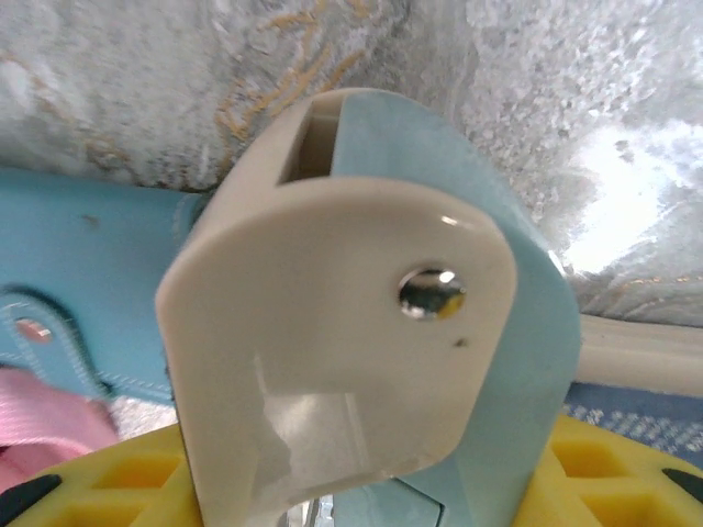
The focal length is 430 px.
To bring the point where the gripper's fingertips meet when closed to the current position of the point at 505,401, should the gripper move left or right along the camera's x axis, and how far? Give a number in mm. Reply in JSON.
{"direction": "right", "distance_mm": 20}

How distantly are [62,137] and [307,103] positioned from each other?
73mm

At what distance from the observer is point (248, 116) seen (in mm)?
99

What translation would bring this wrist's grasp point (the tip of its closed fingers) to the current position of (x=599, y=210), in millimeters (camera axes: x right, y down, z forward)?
(53, -47, 0)

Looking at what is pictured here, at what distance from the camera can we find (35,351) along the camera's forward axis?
0.127 metres

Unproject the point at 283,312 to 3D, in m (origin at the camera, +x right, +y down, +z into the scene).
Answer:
(-0.008, 0.006, 0.050)

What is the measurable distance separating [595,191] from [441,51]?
0.146 feet

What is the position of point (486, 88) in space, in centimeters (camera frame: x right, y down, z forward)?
(2.7, -3.6, 8.6)

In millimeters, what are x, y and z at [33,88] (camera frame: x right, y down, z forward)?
(-80, -44, 106)

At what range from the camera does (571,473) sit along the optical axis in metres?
0.066

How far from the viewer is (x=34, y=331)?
0.121m

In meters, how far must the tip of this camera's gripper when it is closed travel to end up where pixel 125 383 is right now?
0.081

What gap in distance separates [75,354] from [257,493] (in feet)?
0.303

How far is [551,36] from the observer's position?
80 mm

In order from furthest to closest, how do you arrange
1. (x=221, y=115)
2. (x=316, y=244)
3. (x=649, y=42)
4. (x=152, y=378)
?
(x=152, y=378)
(x=221, y=115)
(x=649, y=42)
(x=316, y=244)

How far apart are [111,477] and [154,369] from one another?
0.215 ft

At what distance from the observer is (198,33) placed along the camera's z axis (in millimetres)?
92

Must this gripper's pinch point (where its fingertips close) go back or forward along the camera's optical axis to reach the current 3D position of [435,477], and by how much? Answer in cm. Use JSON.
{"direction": "back", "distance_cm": 3.1}

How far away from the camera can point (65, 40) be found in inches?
3.88

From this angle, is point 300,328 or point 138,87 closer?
point 300,328

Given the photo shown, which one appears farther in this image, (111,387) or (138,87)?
(111,387)

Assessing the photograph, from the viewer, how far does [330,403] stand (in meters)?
0.055

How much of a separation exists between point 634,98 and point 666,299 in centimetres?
4.8

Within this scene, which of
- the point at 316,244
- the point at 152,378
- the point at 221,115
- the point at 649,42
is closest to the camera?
the point at 316,244

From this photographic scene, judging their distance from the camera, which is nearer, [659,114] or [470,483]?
[470,483]

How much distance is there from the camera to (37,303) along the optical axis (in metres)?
0.115

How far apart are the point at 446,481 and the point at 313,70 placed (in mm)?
82
